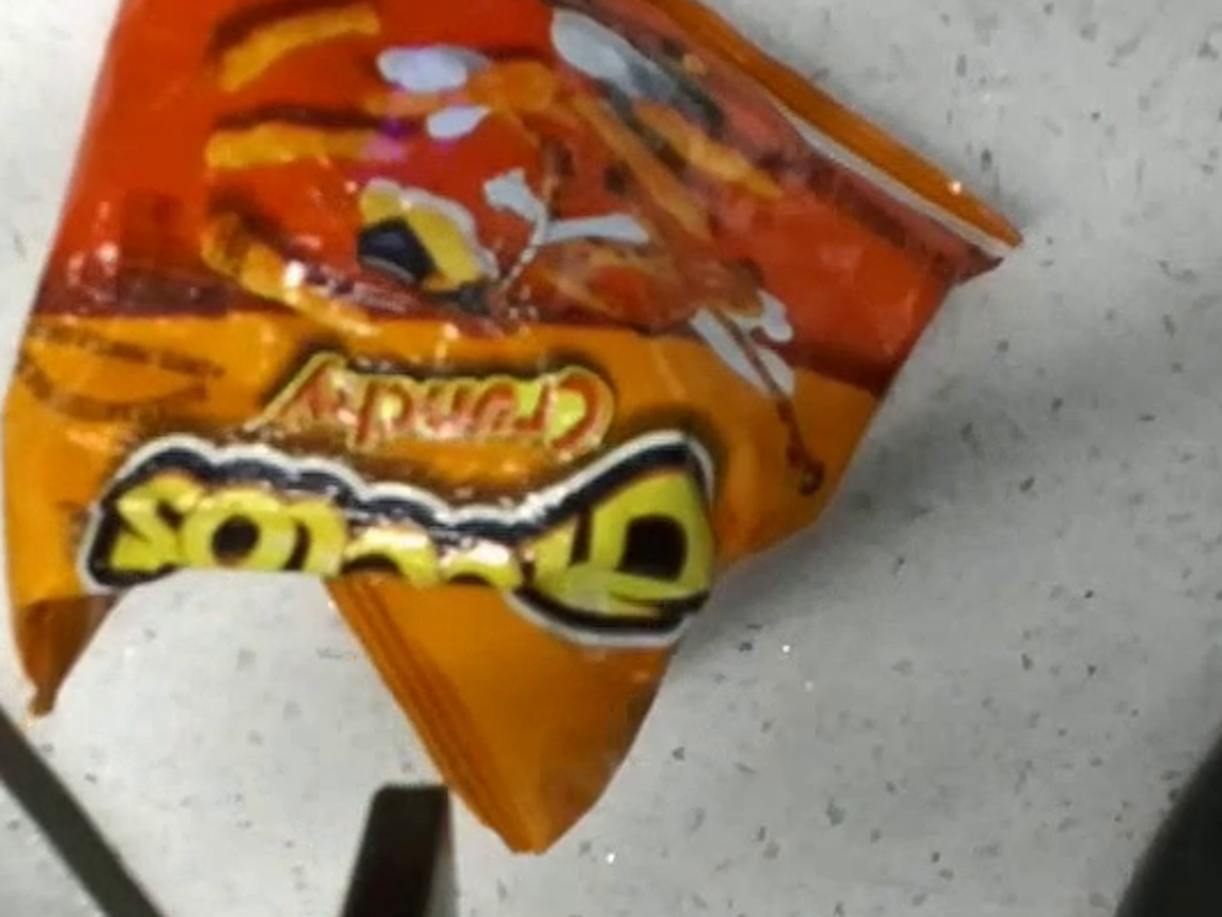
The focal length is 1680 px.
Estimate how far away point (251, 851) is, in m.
0.273
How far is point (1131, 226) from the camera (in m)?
0.249
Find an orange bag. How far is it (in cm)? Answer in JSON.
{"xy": [499, 267], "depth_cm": 18.2}
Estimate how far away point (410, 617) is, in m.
0.192
